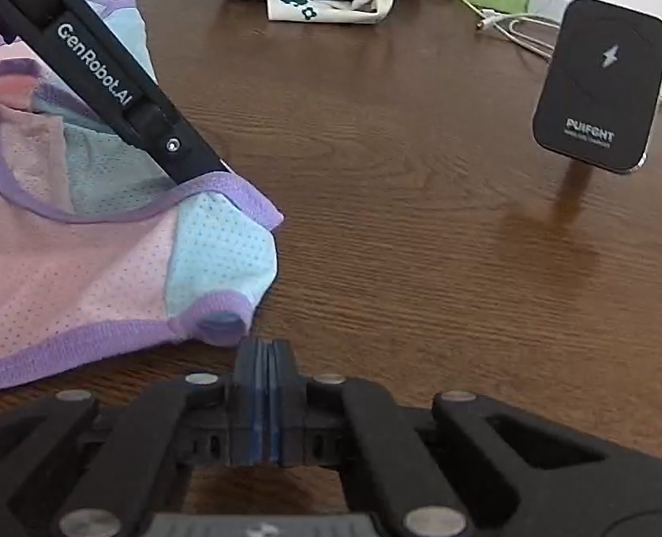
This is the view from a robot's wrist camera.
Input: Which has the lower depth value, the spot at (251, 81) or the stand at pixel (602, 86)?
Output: The stand at pixel (602, 86) sits closer.
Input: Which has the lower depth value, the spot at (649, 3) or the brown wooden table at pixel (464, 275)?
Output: The brown wooden table at pixel (464, 275) sits closer.
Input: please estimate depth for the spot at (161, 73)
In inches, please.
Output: Roughly 13.8in from the viewpoint.
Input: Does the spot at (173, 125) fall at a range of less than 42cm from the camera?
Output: Yes.
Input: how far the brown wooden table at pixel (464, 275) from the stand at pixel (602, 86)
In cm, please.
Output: Roughly 13.4cm in a straight line.
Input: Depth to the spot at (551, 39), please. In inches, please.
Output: Looks like 22.0in.
